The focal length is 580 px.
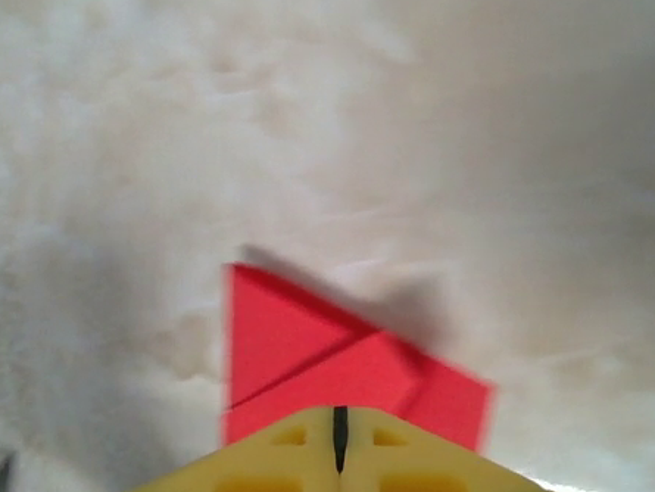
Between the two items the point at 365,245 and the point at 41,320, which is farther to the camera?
the point at 41,320

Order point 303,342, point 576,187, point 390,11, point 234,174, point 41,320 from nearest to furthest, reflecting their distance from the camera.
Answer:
1. point 576,187
2. point 390,11
3. point 303,342
4. point 234,174
5. point 41,320

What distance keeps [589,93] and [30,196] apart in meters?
0.32

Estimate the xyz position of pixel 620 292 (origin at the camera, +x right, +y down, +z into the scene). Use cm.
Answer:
(5.6, 0.9, 10.9)

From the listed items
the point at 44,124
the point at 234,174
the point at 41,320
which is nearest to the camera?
the point at 234,174

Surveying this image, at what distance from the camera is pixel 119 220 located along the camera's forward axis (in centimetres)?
25.6

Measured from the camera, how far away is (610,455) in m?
0.12

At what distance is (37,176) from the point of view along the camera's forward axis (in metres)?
0.32

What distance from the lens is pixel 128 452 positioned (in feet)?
0.94

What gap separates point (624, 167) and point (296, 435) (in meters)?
0.07

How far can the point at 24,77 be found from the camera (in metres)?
0.32

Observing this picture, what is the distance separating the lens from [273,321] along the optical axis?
0.580ft

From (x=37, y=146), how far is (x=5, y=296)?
0.445 feet

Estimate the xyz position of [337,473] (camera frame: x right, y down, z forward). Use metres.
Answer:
(0.001, 0.027, 0.071)

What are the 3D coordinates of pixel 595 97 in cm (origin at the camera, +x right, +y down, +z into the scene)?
(5.0, -2.8, 10.6)

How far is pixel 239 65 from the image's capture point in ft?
0.59

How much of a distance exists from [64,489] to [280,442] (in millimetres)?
350

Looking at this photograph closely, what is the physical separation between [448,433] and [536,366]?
0.104 ft

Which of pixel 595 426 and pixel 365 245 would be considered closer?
pixel 595 426

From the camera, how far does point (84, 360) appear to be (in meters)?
0.31

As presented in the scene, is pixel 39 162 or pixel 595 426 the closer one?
pixel 595 426

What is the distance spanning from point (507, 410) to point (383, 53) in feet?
0.29

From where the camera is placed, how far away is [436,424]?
14.5cm
